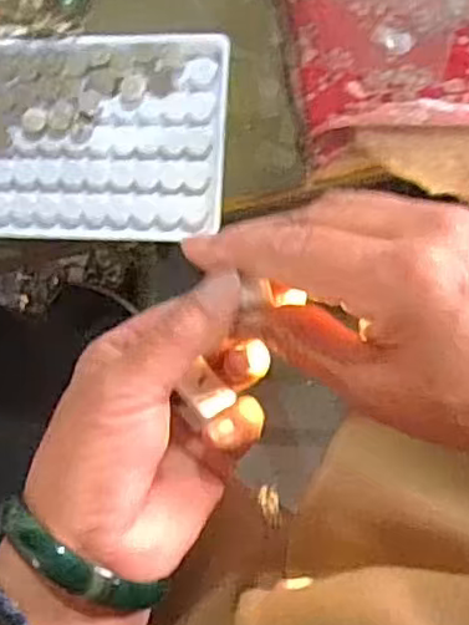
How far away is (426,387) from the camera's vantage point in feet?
0.824

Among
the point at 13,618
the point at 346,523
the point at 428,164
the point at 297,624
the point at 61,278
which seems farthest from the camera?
the point at 61,278

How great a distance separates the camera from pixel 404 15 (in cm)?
32.8

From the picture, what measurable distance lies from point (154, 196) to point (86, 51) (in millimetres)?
72

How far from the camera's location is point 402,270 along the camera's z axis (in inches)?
9.27

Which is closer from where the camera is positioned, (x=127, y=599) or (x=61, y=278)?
(x=127, y=599)

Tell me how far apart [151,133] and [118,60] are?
35mm

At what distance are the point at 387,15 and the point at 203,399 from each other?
0.589ft

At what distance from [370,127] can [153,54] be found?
103mm

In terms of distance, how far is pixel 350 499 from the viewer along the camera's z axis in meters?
0.389

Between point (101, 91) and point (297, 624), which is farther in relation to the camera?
point (101, 91)

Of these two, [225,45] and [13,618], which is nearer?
[13,618]

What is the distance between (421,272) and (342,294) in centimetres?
2.6

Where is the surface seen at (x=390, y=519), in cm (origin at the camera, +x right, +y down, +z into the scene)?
(7.7, 10.3, 37.5)

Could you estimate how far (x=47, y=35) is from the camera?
352mm

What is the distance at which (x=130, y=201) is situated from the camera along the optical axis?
1.140 feet

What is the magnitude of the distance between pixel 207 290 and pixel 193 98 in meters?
0.120

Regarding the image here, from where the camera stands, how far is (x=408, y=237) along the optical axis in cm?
24.5

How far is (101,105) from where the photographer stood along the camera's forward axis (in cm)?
34.8

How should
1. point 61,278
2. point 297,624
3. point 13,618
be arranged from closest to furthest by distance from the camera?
point 297,624 < point 13,618 < point 61,278

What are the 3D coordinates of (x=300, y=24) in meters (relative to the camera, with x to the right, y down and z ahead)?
(0.028, -0.124, 0.334)

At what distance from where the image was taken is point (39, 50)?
1.147 ft

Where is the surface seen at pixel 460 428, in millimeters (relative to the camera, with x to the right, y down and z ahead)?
(75, 39, 254)
